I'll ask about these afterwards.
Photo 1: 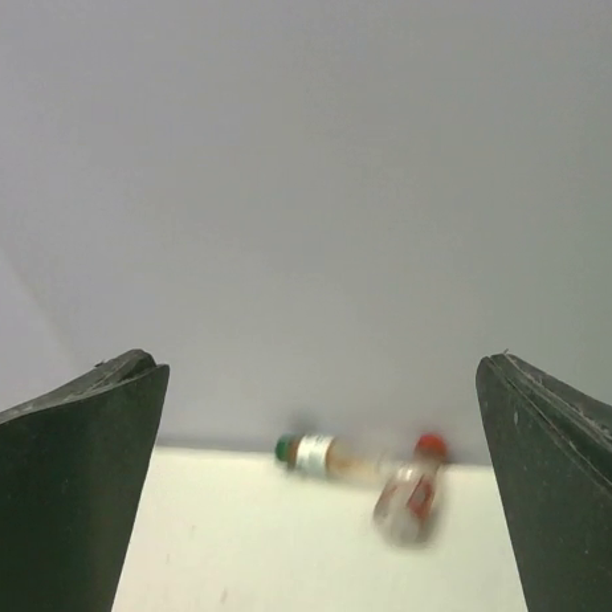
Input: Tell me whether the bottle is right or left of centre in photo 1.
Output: right
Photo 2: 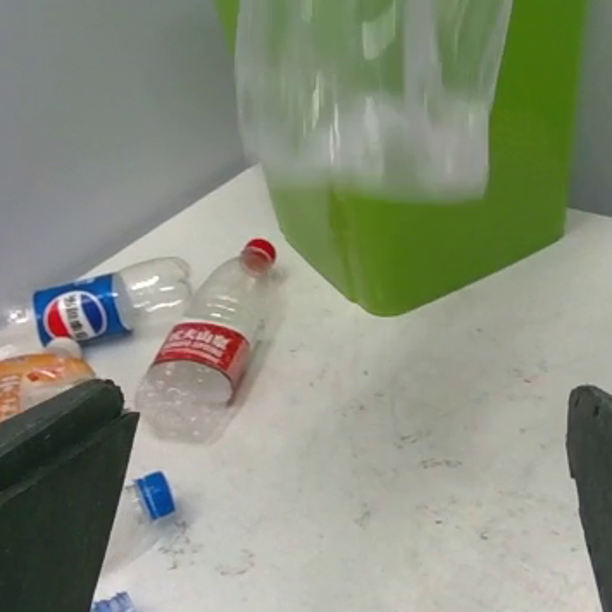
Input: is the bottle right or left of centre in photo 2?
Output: left
